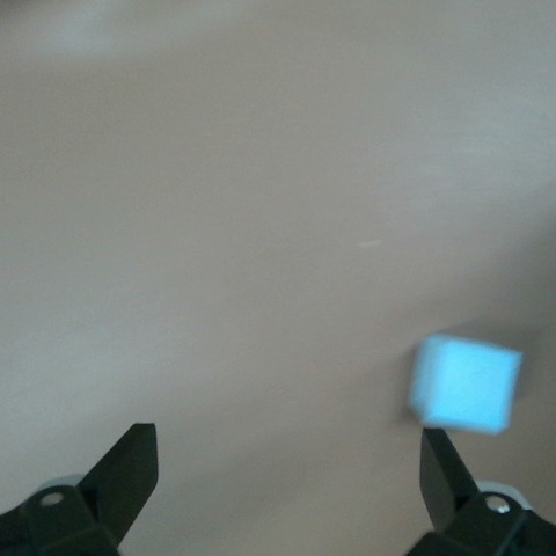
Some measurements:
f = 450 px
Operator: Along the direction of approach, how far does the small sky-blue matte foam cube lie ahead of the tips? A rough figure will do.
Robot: 18 cm
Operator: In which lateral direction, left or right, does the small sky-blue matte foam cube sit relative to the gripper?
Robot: right
